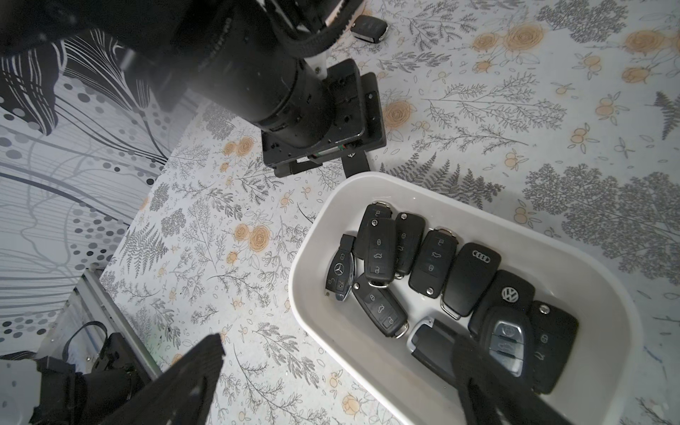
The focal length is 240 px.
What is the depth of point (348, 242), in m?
0.293
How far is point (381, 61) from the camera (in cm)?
38.1
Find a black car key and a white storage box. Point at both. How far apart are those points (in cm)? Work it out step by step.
Black car key: pixel (556, 325), depth ≈ 19.4 cm
White storage box: pixel (574, 284), depth ≈ 18.8 cm
Difference across the image ≈ 3.4 cm
Depth difference = 19.4 - 18.8 = 0.6 cm
Total distance = √(difference across the image² + depth difference²) = √(3.4² + 0.6²) = 3.5 cm
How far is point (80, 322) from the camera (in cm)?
47.1
